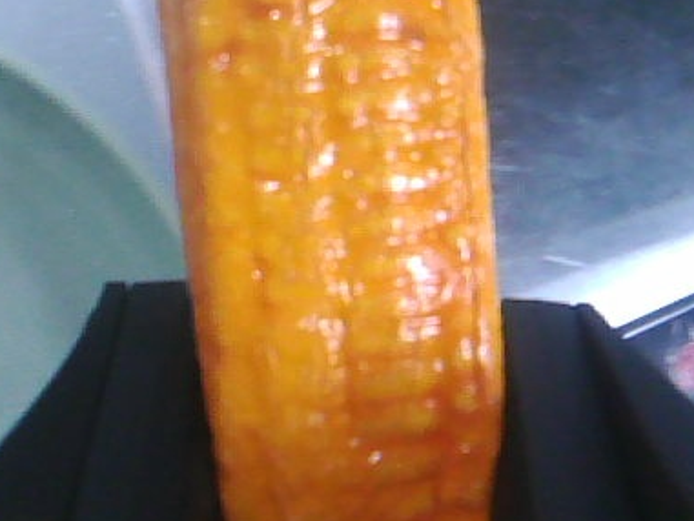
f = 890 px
the corn seen at (328,157) depth from viewpoint: 4 in.
point-to-point distance the corn seen at (328,157)–the point at (691,237): 5 in.
distance camera to the point at (53,505): 3 in.
